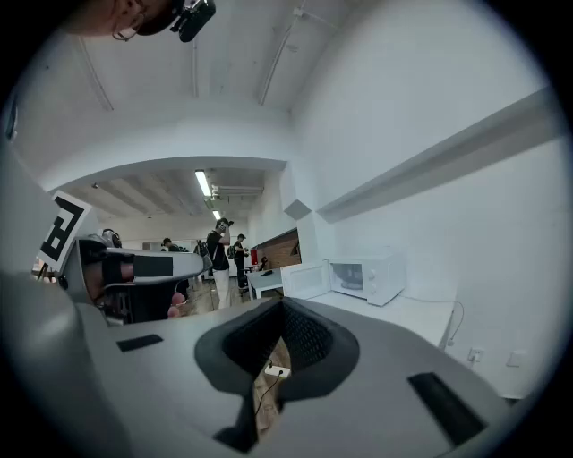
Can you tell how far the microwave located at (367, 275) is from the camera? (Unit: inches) 24.9 inches.
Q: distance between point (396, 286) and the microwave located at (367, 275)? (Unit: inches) 8.1 inches.
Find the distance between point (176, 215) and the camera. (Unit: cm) 493.8 centimeters.
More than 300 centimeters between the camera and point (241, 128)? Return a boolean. False
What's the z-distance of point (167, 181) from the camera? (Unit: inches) 115.3 inches.
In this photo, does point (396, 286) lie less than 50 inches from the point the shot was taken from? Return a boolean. True
